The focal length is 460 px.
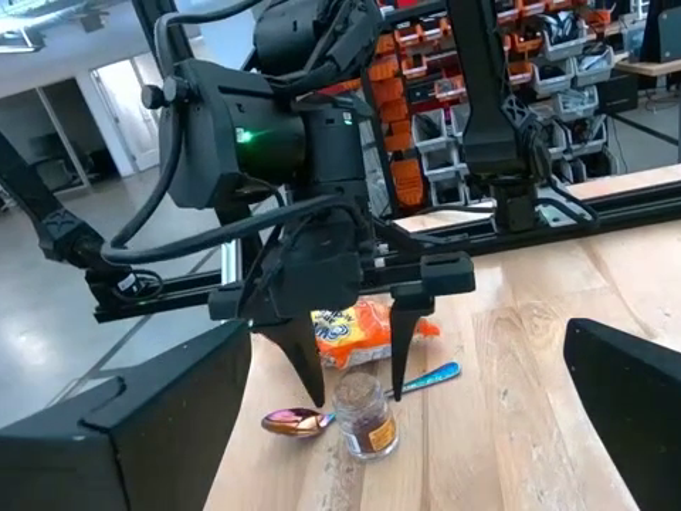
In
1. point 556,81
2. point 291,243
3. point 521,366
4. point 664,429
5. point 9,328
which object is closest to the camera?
point 664,429

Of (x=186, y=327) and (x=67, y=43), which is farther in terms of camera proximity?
(x=67, y=43)

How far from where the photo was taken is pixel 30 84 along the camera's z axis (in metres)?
4.770

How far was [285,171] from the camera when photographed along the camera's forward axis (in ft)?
0.869

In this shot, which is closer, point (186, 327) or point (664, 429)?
point (664, 429)

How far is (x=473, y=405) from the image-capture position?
1.173 ft

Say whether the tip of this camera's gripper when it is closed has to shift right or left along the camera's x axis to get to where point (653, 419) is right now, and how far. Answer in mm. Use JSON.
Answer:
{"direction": "right", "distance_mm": 38}

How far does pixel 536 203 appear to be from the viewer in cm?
55.8

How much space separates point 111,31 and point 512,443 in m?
5.579

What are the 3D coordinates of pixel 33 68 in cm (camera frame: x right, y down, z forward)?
(-310.6, -188.9, 473.3)

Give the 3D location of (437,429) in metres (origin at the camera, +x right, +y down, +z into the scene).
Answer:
(0.075, 0.133, 0.346)

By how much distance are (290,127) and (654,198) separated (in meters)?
0.514

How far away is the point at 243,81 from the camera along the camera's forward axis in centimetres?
24.2

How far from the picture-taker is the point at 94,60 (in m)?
4.795

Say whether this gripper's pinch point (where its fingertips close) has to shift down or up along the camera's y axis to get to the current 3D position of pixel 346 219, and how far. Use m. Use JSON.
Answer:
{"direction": "up", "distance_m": 0.040}

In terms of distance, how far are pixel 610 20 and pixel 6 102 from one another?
5.476m

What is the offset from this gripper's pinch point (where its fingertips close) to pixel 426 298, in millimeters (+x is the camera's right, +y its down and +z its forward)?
(39, 9, 179)

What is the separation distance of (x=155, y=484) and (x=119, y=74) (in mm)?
5681

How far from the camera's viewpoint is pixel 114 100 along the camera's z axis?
4.978 meters

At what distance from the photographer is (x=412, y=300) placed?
290 millimetres

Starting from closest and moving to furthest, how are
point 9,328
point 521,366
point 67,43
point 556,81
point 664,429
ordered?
point 664,429, point 521,366, point 556,81, point 9,328, point 67,43

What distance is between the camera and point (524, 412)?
1.101ft

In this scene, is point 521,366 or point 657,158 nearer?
point 521,366

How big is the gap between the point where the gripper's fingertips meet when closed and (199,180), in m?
0.166

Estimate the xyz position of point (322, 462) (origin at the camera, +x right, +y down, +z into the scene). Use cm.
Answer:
(-1.3, 15.8, 35.0)

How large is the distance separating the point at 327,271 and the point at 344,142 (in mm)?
86

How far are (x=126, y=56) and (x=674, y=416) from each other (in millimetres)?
5675
